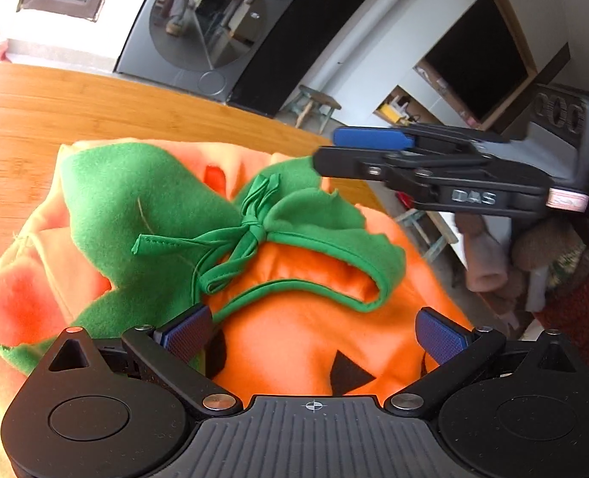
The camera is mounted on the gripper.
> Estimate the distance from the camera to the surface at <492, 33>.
About 226 cm.
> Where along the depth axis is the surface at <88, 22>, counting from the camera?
About 96 cm.
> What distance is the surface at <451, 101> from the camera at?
About 298 cm.
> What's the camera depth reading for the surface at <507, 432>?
About 5 cm.
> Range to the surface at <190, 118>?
About 31 cm.
